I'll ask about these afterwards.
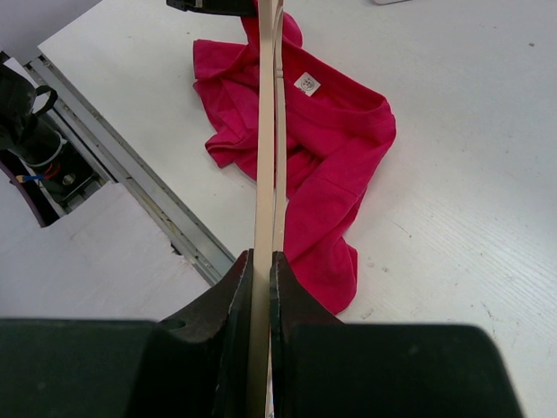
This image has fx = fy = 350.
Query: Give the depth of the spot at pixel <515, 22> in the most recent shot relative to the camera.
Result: Around 495mm.
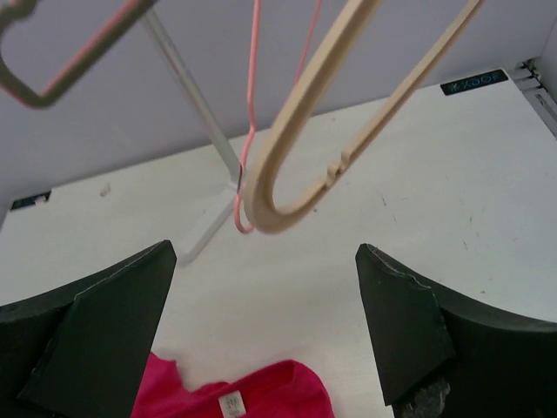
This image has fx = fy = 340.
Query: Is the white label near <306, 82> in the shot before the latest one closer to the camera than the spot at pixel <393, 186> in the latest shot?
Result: Yes.
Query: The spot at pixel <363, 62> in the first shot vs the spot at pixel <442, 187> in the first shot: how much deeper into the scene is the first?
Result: Around 109mm.
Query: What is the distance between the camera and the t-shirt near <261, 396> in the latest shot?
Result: Around 405mm.
